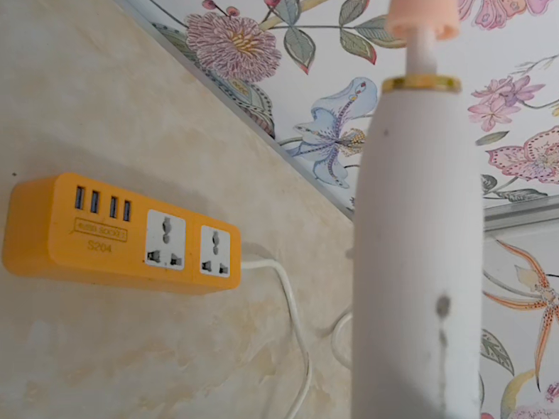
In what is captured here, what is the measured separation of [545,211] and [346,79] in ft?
1.45

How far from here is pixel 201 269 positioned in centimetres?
37.9

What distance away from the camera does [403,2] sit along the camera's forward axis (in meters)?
0.07

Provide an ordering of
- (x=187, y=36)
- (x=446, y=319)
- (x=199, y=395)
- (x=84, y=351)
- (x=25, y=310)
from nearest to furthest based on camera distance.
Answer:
(x=446, y=319)
(x=25, y=310)
(x=84, y=351)
(x=199, y=395)
(x=187, y=36)

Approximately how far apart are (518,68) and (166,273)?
37.4 cm

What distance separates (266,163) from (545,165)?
0.39 metres

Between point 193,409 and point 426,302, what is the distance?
359 mm

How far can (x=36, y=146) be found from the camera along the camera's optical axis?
32.7 centimetres

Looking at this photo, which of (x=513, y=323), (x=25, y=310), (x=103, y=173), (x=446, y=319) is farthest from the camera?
(x=513, y=323)

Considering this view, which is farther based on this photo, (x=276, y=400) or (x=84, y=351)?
(x=276, y=400)

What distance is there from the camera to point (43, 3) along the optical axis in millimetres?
344

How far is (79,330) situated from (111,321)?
0.02 metres

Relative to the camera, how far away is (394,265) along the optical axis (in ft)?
0.23

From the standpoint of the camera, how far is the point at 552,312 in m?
0.67

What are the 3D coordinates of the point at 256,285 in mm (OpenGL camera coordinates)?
(-15, -67, -490)

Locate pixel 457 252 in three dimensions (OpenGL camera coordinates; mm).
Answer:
(27, -6, -69)

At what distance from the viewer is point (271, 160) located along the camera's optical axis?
21.53 inches

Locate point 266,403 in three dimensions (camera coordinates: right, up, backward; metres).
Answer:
(-0.005, -0.167, -0.473)

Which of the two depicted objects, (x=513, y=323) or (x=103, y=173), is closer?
(x=103, y=173)

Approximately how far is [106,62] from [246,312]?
0.23m

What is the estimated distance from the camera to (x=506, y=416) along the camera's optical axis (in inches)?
25.96

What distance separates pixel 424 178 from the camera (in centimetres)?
7.0

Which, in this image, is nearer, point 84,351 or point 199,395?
point 84,351
